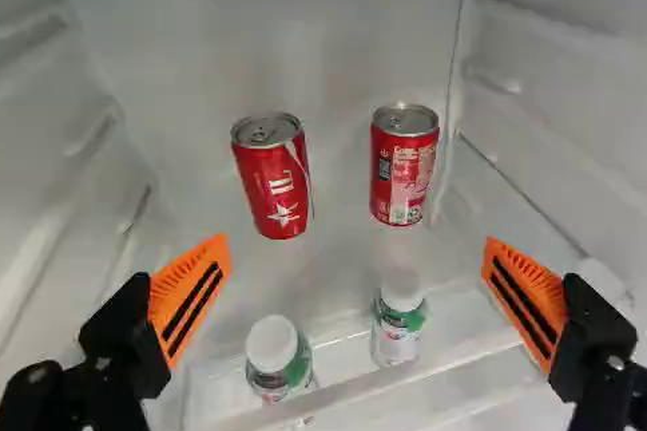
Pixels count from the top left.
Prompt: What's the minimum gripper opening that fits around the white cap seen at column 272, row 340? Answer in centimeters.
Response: 4.2 cm

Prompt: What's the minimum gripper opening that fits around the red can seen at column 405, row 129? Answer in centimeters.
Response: 5.1 cm

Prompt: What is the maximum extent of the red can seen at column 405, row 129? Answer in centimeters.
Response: 11.2 cm

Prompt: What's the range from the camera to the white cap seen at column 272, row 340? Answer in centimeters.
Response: 26.0 cm

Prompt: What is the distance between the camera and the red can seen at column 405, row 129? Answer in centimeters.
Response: 25.2 cm

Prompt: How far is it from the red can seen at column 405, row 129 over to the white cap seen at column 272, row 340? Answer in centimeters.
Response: 20.3 cm

